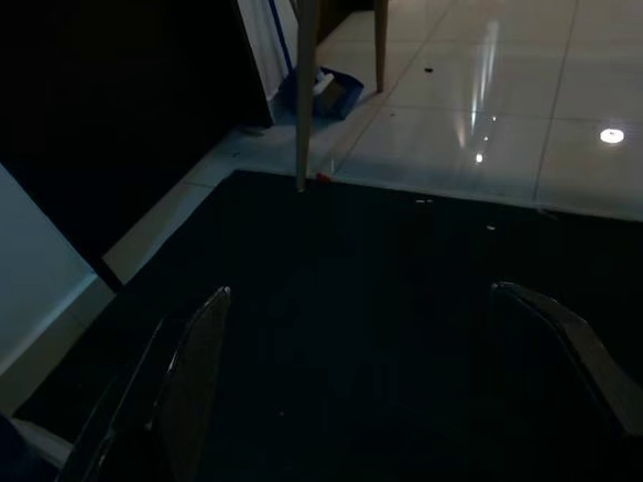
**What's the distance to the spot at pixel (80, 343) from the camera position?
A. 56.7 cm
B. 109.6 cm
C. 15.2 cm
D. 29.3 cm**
B

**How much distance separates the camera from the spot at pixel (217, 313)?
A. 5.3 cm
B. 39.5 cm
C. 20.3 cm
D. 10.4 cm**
D

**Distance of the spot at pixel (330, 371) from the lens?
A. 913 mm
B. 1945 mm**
A

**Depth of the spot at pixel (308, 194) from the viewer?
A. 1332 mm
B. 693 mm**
A

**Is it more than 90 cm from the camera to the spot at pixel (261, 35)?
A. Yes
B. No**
A

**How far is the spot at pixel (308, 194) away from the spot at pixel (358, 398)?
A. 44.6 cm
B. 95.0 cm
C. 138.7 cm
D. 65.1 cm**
D

